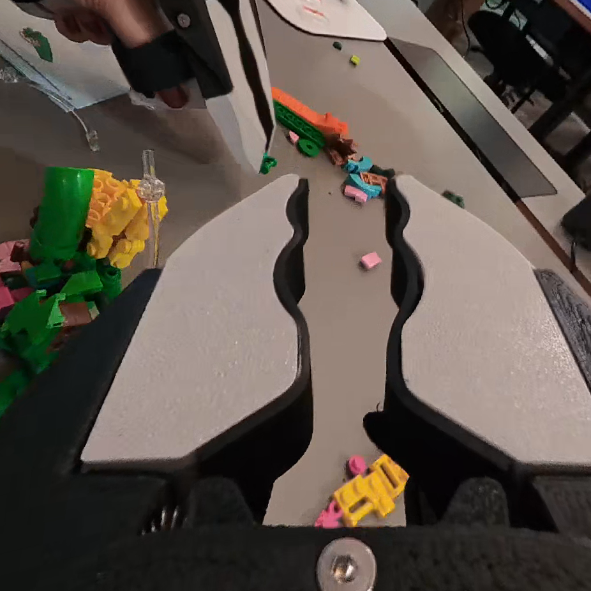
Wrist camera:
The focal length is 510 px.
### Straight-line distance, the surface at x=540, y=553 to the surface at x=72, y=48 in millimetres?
~336 millimetres

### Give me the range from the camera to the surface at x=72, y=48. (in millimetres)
~297 millimetres

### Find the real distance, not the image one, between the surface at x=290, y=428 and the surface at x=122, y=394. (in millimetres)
~24 millimetres

